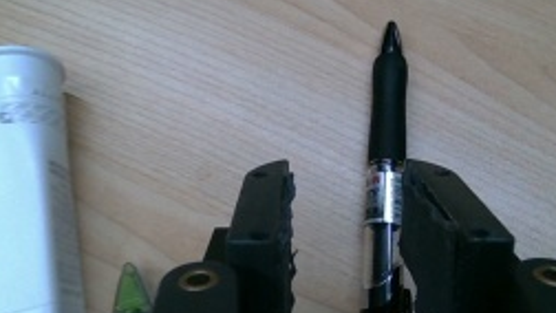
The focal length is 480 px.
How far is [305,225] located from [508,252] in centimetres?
8.2

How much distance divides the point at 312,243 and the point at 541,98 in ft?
0.31

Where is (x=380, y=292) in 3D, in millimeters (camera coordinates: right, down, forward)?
(25, 33, 115)

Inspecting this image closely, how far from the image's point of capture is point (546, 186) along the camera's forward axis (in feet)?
0.48

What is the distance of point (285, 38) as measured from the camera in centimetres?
17.4

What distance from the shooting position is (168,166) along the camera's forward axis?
15.6 centimetres

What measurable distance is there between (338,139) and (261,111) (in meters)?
0.03

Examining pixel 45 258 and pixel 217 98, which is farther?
pixel 217 98

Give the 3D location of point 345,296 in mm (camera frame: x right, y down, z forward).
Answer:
(20, 41, 137)

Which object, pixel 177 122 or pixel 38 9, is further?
pixel 38 9

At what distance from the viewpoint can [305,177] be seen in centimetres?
15.2

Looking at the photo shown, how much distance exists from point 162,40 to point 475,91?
0.11 metres

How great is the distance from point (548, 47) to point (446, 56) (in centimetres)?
3.8

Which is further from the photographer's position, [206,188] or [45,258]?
[206,188]

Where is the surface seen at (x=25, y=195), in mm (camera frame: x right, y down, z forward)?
(-67, 10, 132)

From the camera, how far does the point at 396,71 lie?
0.16m

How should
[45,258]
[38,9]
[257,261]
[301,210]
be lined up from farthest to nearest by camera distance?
[38,9], [301,210], [45,258], [257,261]

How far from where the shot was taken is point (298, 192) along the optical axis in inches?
5.93

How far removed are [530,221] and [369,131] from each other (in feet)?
0.19

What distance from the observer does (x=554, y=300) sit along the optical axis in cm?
6.1

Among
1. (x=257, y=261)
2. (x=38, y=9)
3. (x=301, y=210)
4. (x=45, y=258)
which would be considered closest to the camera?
(x=257, y=261)

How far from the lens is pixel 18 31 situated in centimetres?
18.0

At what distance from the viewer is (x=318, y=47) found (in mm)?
172
